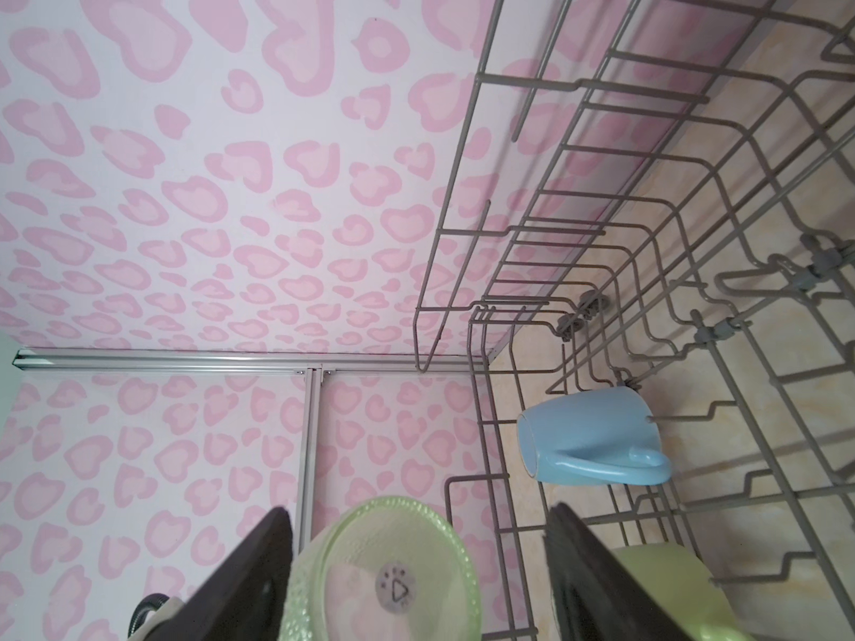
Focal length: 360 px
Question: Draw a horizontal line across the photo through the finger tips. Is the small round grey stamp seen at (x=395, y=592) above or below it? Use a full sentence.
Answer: The small round grey stamp seen at (x=395, y=592) appears below the finger tips in the photo.

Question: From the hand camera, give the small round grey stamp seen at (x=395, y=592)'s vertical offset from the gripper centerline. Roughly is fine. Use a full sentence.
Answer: Seen from the wrist camera, the small round grey stamp seen at (x=395, y=592) sits off the gripper axis vertically, at 1 inch down.

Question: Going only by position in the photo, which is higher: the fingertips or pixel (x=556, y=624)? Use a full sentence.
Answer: The fingertips are higher in the photo.

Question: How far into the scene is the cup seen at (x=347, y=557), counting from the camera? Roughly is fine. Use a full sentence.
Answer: The cup seen at (x=347, y=557) appears at a camera distance of 4 inches.

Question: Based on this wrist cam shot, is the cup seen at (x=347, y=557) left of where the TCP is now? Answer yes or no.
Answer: yes

